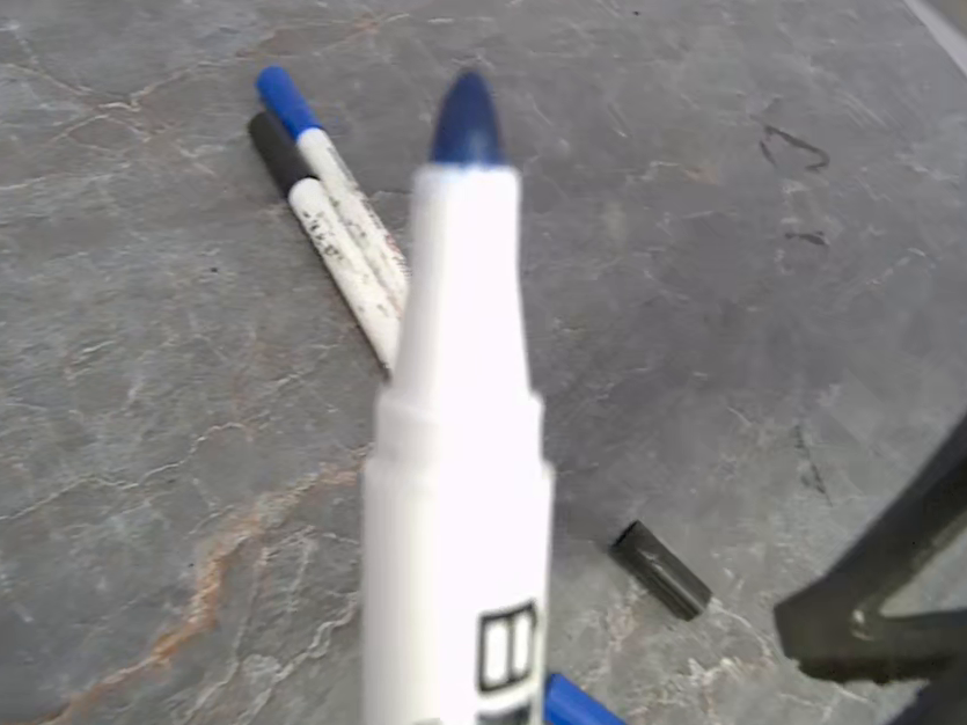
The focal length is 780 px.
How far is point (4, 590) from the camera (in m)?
0.208
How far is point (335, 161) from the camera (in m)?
0.301
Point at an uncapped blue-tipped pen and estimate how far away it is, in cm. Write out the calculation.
Pixel: (456, 528)
Opposite edges: (363, 608), (547, 611)
Span in pixels = √((547 − 363)² + (611 − 608)²) = 184 px
Real span ≈ 1.3 cm
Depth = focal length × real span ÷ span in pixels = 780 × 1.3 ÷ 184 = 5.5 cm
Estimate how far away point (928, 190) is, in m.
0.461
